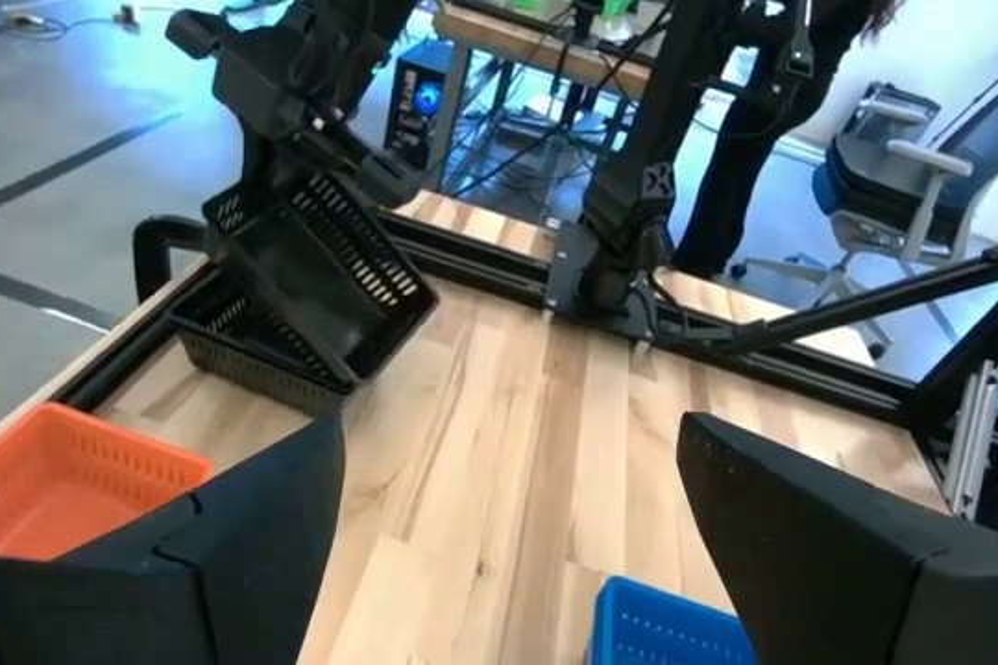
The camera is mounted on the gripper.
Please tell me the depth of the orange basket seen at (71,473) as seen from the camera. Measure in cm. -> 35.5 cm
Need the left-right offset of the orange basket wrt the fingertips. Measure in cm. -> Left 24.2 cm
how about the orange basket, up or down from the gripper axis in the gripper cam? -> Down
